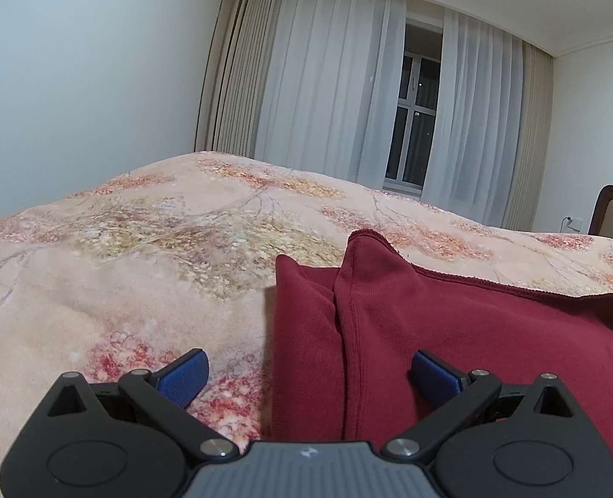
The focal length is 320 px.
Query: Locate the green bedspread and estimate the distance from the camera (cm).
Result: I can't answer that: there isn't a green bedspread in the photo.
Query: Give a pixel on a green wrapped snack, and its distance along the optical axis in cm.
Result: I can't spot any green wrapped snack.
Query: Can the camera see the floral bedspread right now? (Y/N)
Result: Y
